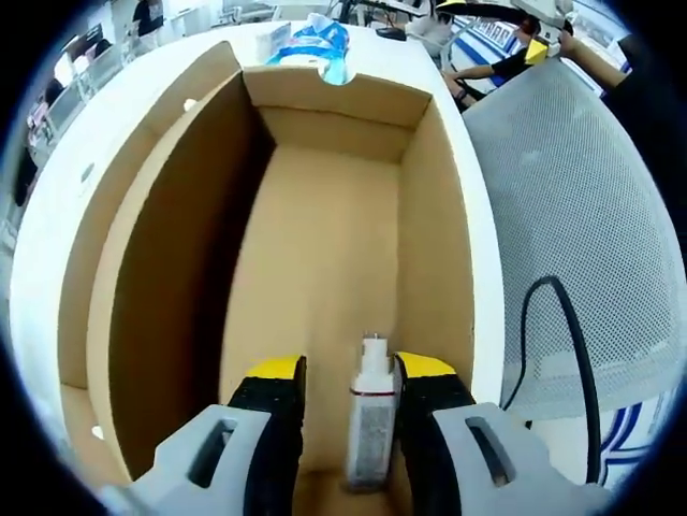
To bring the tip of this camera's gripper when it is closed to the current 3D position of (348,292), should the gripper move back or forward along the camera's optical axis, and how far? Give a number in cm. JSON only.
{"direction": "forward", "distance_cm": 4.0}

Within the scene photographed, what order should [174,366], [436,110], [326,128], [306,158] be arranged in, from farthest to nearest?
[306,158] → [326,128] → [436,110] → [174,366]

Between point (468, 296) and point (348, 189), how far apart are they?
0.14 meters

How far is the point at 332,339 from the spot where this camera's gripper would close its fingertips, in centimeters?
3.0

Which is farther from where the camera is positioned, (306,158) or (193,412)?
(306,158)

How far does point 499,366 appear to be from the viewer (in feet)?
0.55

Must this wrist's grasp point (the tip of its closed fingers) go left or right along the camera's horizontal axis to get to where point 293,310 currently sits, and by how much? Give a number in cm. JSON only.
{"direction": "left", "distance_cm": 3.9}

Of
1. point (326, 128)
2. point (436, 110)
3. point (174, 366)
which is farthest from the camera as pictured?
point (326, 128)

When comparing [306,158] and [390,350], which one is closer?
[390,350]

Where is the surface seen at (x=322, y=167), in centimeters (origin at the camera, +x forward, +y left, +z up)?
(19.7, 2.8, 8.2)

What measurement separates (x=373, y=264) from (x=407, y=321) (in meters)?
0.05

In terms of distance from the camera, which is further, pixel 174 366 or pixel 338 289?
pixel 338 289

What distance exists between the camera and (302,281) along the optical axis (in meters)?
0.16

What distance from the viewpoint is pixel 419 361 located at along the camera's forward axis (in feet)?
0.31

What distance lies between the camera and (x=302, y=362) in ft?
0.33

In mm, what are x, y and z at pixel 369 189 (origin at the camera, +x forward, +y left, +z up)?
(198, -16, 59)

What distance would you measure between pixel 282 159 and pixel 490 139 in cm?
28.1

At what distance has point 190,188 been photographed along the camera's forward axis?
105 millimetres

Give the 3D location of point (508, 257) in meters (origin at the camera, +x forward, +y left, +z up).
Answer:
(0.212, -0.175, -0.002)

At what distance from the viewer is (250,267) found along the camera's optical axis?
0.513ft

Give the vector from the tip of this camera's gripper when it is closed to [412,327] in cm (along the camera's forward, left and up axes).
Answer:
(1.1, -4.1, 0.5)

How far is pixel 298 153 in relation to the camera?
0.20 m

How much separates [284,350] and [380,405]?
0.07 metres

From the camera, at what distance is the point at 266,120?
0.17 m

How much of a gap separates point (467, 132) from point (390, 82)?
0.712 ft

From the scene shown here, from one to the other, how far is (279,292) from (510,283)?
0.23m

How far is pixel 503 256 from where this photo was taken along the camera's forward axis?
21.6cm
